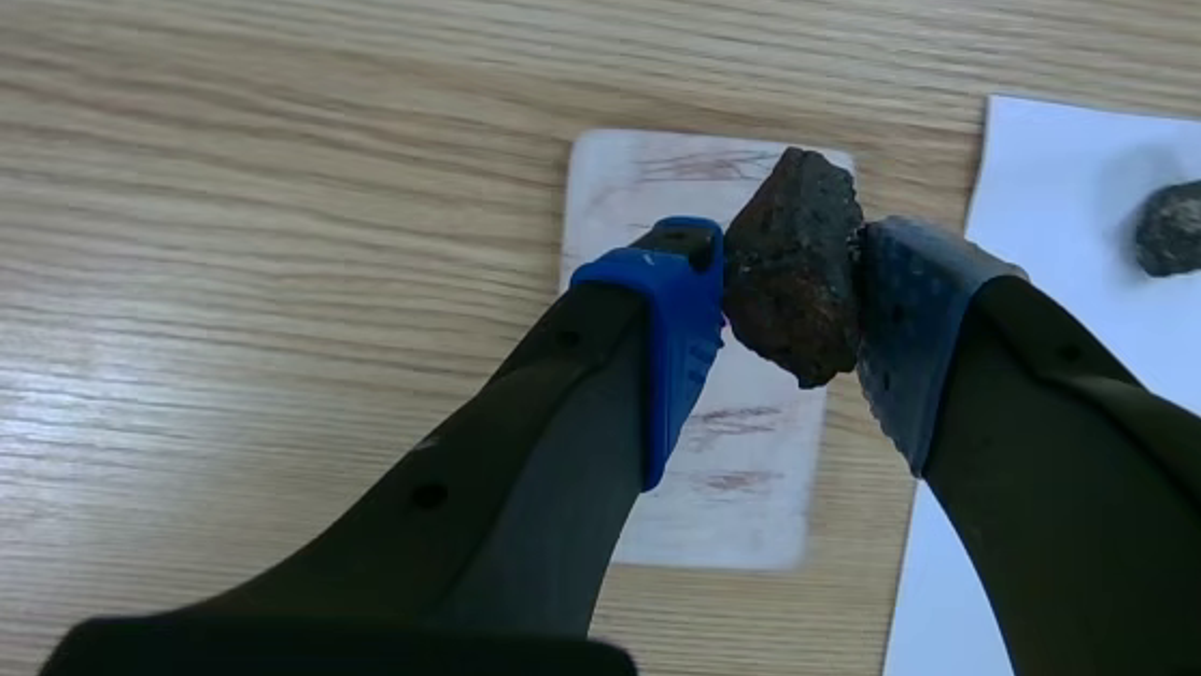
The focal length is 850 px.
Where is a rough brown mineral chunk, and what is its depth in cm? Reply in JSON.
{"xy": [790, 304], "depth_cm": 12.7}
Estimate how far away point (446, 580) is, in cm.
6.4
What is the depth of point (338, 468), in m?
0.201
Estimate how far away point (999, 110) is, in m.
0.197
